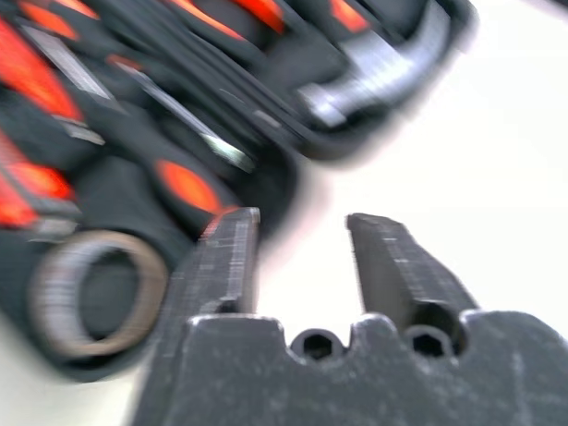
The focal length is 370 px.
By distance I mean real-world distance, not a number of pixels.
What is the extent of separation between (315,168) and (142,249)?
10.2 cm

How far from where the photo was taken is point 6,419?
159 millimetres

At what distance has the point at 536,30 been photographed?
0.257m

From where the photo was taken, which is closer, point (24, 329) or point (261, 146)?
point (24, 329)

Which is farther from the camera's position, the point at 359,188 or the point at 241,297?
the point at 359,188

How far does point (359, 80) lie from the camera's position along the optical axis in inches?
8.05

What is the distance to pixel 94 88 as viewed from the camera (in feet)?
0.650

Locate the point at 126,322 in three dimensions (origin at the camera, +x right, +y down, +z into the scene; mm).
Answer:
(-68, 47, 157)

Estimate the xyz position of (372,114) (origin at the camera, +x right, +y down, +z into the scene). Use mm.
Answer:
(47, -53, 195)

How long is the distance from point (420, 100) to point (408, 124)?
0.021 m

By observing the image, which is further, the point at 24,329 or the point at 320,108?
the point at 320,108

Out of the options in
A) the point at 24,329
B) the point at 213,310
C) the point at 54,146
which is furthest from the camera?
the point at 54,146

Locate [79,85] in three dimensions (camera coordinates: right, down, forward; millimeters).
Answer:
(-113, -71, 199)

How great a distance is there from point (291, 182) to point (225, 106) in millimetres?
55

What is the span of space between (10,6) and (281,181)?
0.670 feet

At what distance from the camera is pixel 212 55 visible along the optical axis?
7.94 inches

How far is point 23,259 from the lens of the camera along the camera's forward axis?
6.41 inches

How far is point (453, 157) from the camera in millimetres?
215

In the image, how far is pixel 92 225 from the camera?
0.173m

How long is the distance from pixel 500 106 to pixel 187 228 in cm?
20.4

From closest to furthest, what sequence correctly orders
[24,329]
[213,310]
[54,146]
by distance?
[213,310] → [24,329] → [54,146]

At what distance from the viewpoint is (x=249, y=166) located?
0.192 m
